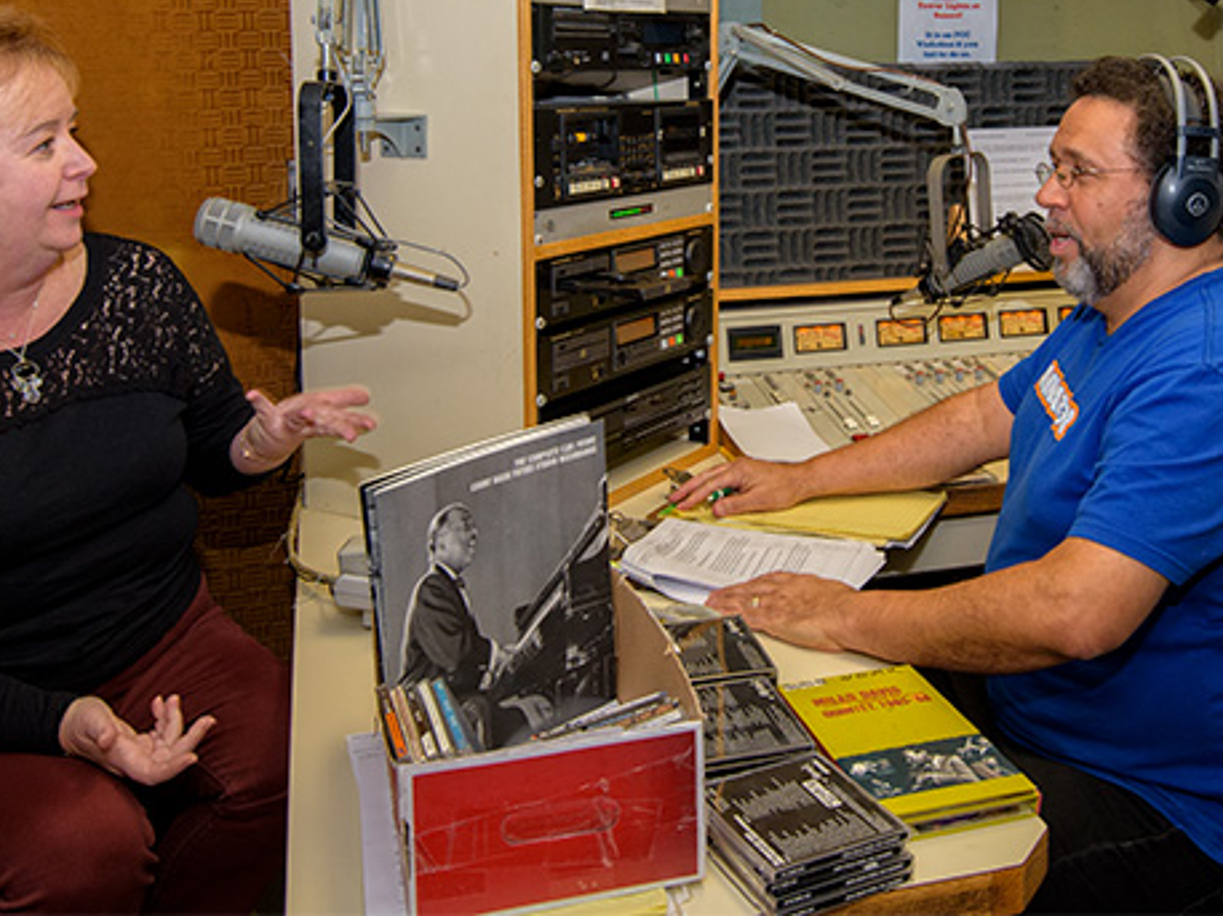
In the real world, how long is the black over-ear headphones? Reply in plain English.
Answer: At full length, the black over-ear headphones measures close to 0.19 m.
